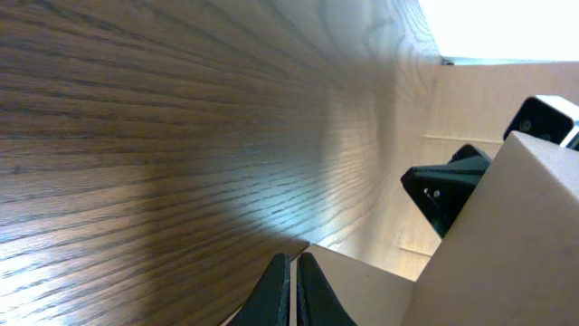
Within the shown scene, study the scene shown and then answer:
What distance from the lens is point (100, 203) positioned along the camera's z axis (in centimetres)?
10.7

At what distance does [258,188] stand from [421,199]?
125 mm

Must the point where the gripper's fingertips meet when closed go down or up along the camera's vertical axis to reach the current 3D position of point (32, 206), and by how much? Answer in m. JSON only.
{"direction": "up", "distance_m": 0.020}

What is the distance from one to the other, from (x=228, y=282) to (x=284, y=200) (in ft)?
0.236

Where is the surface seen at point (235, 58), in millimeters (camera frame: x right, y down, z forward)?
(-29, -54, 151)

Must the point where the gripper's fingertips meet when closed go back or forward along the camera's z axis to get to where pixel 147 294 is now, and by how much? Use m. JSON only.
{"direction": "forward", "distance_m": 0.039}

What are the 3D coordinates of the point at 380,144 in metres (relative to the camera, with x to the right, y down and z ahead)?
(0.138, -0.030, 0.458)

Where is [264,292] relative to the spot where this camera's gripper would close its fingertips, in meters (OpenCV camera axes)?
(-0.005, -0.005, -0.028)

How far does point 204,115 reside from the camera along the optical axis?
0.142 m

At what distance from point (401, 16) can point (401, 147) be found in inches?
11.11

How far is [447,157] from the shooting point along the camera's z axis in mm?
890

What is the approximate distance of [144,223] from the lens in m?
0.125

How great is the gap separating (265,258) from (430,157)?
0.830m

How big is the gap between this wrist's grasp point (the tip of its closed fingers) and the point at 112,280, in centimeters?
7.6

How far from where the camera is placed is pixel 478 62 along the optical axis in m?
0.855

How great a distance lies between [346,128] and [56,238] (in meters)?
0.262

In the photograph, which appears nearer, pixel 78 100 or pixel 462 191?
pixel 78 100

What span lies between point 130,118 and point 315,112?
6.18 inches

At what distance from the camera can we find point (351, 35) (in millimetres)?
275

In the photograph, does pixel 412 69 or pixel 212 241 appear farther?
pixel 412 69

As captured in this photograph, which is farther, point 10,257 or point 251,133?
point 251,133

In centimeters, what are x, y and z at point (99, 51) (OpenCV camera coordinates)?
(-6.4, -3.7, 9.6)

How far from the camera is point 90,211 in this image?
10.5 centimetres

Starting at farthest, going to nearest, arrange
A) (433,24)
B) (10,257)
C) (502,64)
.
1. (502,64)
2. (433,24)
3. (10,257)

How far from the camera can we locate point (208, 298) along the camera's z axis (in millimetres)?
173

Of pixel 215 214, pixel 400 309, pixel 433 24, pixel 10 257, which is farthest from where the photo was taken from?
pixel 433 24

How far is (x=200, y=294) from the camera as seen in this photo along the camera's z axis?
0.166 metres
